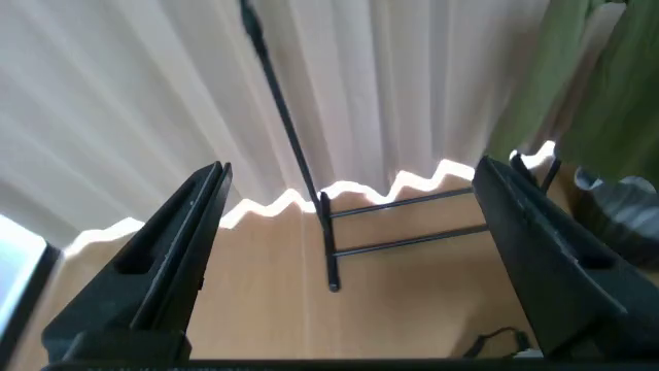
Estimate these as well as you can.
Estimate the distance that separates point <275, 355> and point <144, 134>. Use centimeters. A rough figure will do. Leave out the unit.
80
Estimate the distance that separates point <507, 288> and point <397, 166>. Use centimeters. A rough figure will do. Leave out the unit.
53
Estimate the distance that separates point <327, 228> and point <246, 139>. Use centimeters. A rough figure will do. Leave out the unit.
42
Can you see whether point <501, 340> or point <327, 228> is farther from the camera?
point <327, 228>
How far back from the lens is point <144, 134>, in centimeters? A rough figure will do. Leave out the unit.
104
